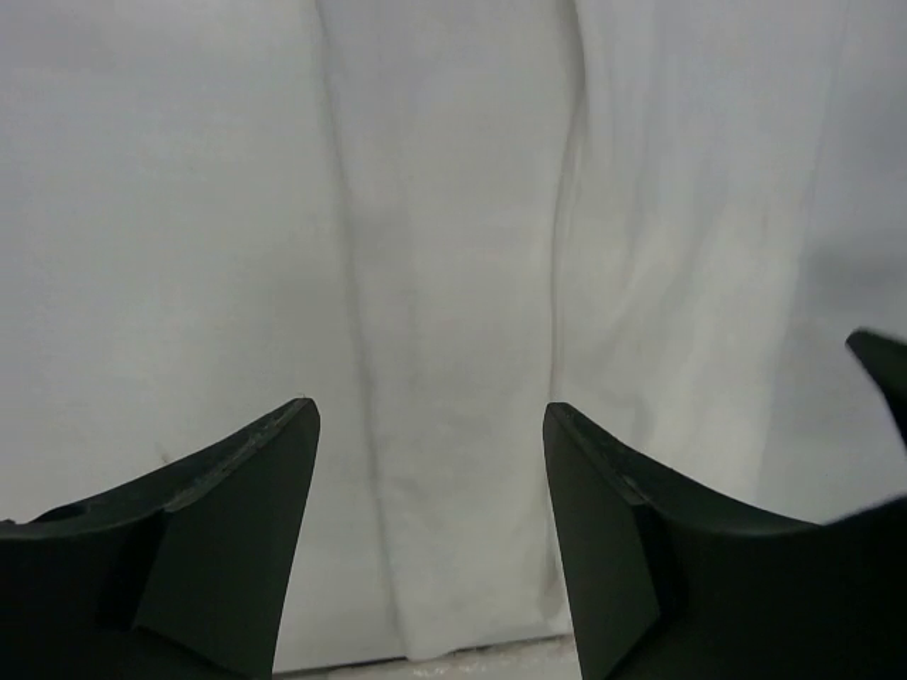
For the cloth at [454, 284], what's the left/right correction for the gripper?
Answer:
right: 0.8 cm
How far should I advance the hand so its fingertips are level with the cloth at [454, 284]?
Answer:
8.9 cm
